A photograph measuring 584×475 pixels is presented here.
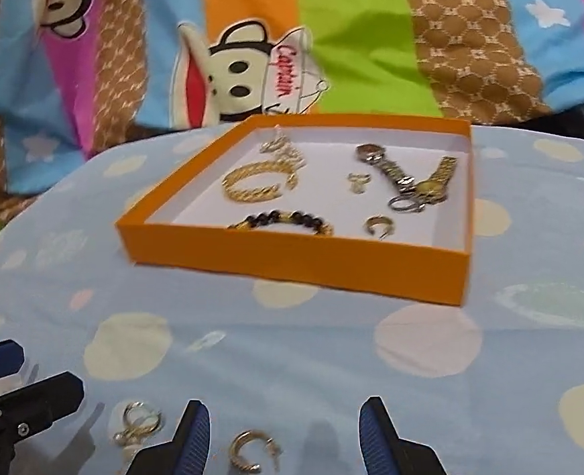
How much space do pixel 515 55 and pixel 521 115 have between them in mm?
86

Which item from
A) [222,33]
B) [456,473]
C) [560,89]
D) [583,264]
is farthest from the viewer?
[222,33]

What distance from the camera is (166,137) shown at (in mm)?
500

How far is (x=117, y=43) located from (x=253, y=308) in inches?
23.83

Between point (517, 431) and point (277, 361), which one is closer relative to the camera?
point (517, 431)

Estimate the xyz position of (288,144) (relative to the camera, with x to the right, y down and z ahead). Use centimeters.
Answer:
(-0.3, -8.4, 36.8)

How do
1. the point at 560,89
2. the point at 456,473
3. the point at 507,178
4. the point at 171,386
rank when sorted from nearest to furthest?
the point at 456,473
the point at 171,386
the point at 507,178
the point at 560,89

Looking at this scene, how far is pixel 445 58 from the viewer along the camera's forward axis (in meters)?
0.478

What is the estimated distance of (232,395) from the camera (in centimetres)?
16.6

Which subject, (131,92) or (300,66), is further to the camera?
(131,92)

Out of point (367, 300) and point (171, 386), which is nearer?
point (171, 386)

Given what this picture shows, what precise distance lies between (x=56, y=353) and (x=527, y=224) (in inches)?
11.80

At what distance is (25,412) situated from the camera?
121 mm

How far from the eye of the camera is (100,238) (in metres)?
0.310

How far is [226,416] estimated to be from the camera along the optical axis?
0.517 feet

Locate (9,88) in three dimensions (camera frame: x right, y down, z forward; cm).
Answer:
(-43.7, -25.9, 51.9)

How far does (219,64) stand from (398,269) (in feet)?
1.422

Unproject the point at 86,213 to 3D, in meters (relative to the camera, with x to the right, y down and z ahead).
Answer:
(-0.191, -0.029, 0.357)

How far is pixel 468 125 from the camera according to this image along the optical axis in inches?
12.65

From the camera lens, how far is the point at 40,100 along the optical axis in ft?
1.897

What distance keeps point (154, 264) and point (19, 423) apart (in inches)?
6.02

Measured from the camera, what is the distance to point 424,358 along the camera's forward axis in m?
0.167

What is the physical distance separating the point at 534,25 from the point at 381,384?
0.549m
